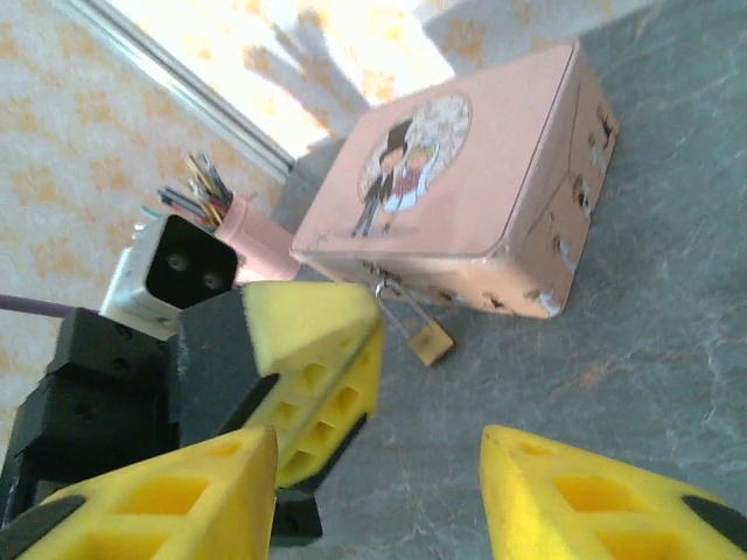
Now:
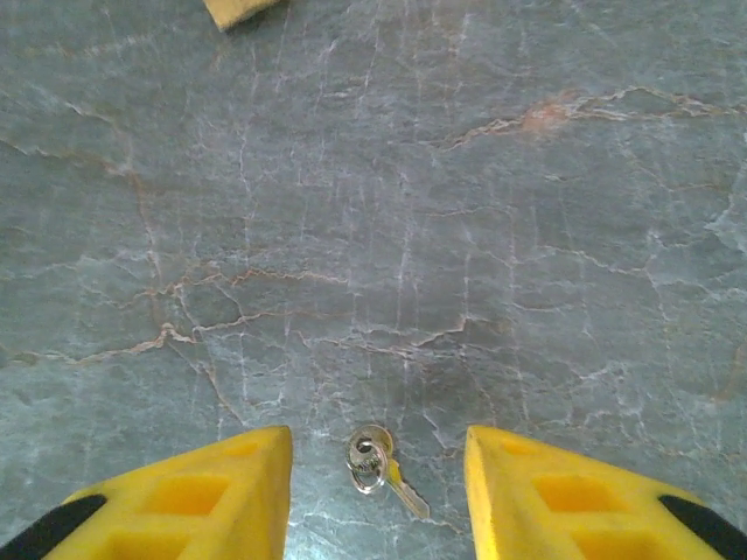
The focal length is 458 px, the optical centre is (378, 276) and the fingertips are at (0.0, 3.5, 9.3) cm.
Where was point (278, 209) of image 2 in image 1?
[463, 452]
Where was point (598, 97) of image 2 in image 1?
[616, 360]
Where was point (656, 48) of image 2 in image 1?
[641, 326]
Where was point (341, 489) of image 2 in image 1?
out of view
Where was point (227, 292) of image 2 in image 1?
[443, 501]
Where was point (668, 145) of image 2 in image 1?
[663, 378]
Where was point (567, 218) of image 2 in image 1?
[615, 432]
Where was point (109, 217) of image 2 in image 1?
[386, 467]
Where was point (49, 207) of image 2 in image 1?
[360, 466]
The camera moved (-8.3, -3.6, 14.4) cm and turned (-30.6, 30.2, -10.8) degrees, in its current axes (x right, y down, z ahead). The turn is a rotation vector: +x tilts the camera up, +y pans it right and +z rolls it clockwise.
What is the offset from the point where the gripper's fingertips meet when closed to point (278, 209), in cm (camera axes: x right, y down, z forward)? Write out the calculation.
In image 1: (463, 452)
Lens distortion: small
With the camera's turn undone = (463, 452) rotated by (30.6, -30.2, 10.8) degrees = (200, 185)
Parallax in x = 200 − 278 = -78 px
Pixels from centre = 200 − 378 = -178 px
Depth = (focal length × move right − pixels from centre × move ahead) / parallax = (458 × (-8.3) − (-178) × 14.4) / (-78) = (-3801.4 − (-2563.2)) / (-78) = -1238.2 / (-78) = 15.9 cm
Right of the camera = (x − centre x) × depth / focal length = (278 − 378) × 15.9 / 458 = -3.5 cm
Down from the camera = (y − centre y) × depth / focal length = (209 − 276) × 15.9 / 458 = -2.3 cm
Offset = (right, down, depth) − fingertips = (-3.5, -2.3, 15.9) − (0.0, 3.5, 9.3) = (-3.5, -5.8, 6.6) cm
Between the fingers? no
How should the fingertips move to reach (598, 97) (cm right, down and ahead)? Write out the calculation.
In image 1: (616, 360)
Lens distortion: small
With the camera's turn undone = (616, 360) rotated by (30.6, -30.2, 10.8) degrees = (360, 126)
Parallax in x = 360 − 598 = -238 px
Pixels from centre = 360 − 378 = -18 px
Depth = (focal length × move right − pixels from centre × move ahead) / parallax = (458 × (-8.3) − (-18) × 14.4) / (-238) = (-3801.4 − (-259.2)) / (-238) = -3542.2 / (-238) = 14.9 cm
Right of the camera = (x − centre x) × depth / focal length = (598 − 378) × 14.9 / 458 = 7.2 cm
Down from the camera = (y − centre y) × depth / focal length = (97 − 276) × 14.9 / 458 = -5.8 cm
Offset = (right, down, depth) − fingertips = (7.2, -5.8, 14.9) − (0.0, 3.5, 9.3) = (7.2, -9.3, 5.6) cm
Between the fingers? no
